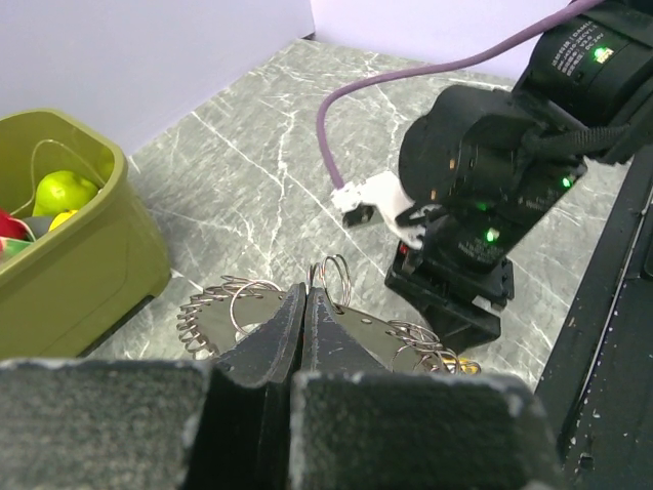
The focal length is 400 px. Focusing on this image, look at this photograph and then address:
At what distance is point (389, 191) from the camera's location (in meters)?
0.32

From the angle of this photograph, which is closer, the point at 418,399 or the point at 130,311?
the point at 418,399

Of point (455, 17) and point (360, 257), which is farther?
point (455, 17)

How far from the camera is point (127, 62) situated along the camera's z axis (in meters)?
0.65

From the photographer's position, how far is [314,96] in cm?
74.7

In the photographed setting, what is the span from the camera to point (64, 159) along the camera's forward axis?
0.54 meters

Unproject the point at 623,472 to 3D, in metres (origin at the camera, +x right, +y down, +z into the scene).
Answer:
(0.237, 0.181, 0.316)

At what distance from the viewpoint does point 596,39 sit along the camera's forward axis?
0.704ft

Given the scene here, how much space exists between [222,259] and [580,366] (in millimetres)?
414

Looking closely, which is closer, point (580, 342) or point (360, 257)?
point (580, 342)

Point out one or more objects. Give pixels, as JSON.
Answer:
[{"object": "keyring", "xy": [229, 307]}]

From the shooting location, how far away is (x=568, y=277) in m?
0.43

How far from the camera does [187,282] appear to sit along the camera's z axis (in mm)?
507

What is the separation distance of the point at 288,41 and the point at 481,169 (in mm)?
810

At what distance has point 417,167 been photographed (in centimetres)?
24.7

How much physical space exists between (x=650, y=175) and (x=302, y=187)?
1.506ft

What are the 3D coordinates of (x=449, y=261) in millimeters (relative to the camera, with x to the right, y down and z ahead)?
(95, 13, 310)

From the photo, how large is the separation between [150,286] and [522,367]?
0.41 metres
